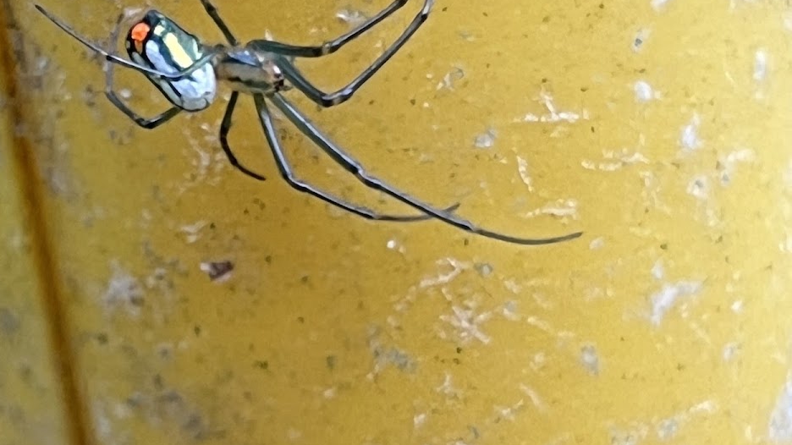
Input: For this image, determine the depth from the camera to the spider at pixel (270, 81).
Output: 6.1 cm.
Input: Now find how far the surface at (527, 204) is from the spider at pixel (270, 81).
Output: 1.1 cm.
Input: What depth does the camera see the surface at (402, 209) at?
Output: 6.0 cm.
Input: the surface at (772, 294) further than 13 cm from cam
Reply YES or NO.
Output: NO.
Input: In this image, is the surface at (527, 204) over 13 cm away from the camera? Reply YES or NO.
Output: NO.
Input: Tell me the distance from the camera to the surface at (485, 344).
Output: 6.0 cm.
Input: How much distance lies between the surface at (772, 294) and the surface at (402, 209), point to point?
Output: 1.6 cm.
